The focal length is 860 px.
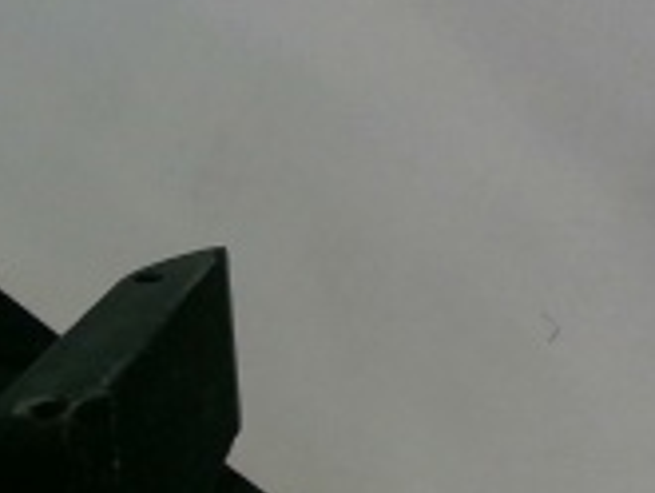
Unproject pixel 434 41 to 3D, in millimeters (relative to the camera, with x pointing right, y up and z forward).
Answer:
(31, 57, 240)

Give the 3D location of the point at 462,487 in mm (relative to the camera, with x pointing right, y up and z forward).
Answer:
(42, -74, 260)

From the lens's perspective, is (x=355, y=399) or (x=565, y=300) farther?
(x=355, y=399)

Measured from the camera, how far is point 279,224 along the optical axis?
261 millimetres

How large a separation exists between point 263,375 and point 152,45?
104 mm

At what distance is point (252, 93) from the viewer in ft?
0.843

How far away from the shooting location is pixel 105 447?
7.3 centimetres

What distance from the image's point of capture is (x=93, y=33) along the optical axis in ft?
0.875

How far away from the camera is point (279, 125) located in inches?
10.09

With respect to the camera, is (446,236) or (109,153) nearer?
(446,236)

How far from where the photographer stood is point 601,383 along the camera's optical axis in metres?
0.244

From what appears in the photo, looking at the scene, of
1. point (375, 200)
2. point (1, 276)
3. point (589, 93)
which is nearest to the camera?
point (589, 93)

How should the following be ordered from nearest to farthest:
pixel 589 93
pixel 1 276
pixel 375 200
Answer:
pixel 589 93, pixel 375 200, pixel 1 276

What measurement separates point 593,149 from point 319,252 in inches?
3.36

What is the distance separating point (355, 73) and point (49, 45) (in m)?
0.094

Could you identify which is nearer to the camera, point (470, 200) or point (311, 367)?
point (470, 200)

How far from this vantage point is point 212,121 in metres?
0.262

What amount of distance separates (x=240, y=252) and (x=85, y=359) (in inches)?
7.38

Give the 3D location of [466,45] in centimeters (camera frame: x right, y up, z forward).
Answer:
(3.9, 5.6, 23.8)

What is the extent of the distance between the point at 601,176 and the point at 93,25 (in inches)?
6.10

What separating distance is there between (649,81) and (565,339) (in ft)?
0.252

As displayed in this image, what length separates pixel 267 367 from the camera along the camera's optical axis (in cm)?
27.0

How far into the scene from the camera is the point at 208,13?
256mm
